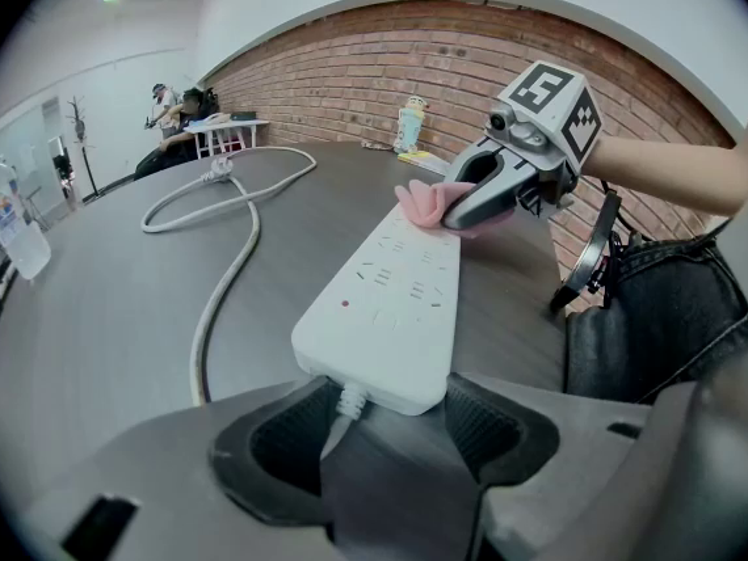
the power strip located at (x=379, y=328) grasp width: 8 centimeters
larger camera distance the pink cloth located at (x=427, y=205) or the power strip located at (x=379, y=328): The pink cloth
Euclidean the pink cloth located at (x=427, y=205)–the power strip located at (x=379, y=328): 14 centimeters
